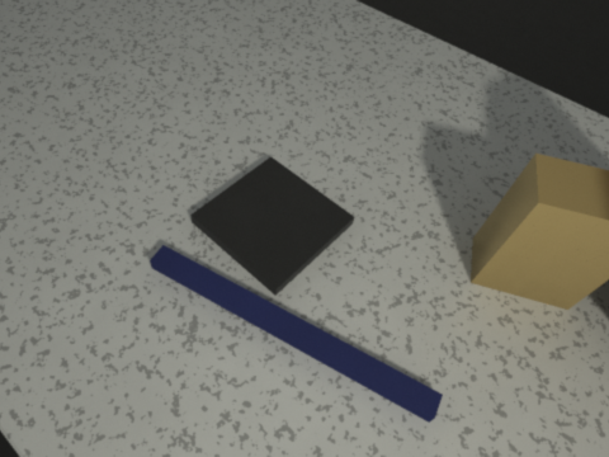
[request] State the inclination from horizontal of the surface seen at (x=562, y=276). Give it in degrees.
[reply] 90
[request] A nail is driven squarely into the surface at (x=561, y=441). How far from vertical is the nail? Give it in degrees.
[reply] 0
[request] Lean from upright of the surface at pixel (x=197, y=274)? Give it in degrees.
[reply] 90
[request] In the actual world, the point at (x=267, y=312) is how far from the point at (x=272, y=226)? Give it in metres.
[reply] 0.072
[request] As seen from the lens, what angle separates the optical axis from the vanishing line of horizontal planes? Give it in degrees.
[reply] 54
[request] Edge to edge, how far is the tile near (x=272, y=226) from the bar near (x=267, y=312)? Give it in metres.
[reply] 0.011
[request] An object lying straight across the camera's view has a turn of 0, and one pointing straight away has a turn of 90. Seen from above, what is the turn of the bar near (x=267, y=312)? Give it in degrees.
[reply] 27
